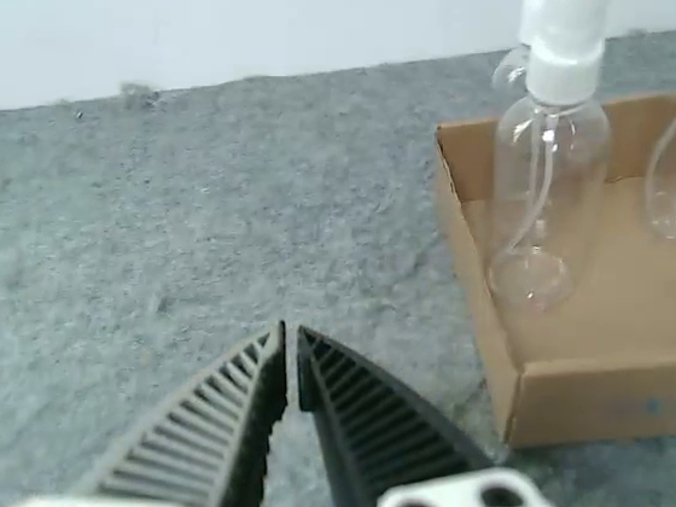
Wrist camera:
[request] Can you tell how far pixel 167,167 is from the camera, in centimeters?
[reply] Roughly 31.5 cm from the viewpoint.
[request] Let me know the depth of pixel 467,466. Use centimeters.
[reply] Estimated at 8.4 cm.
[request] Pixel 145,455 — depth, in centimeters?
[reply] Roughly 8.5 cm from the viewpoint.
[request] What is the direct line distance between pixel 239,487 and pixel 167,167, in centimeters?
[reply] About 25.9 cm.
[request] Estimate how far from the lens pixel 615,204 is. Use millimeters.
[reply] It's about 244 mm away.
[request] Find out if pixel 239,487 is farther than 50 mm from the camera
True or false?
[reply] true
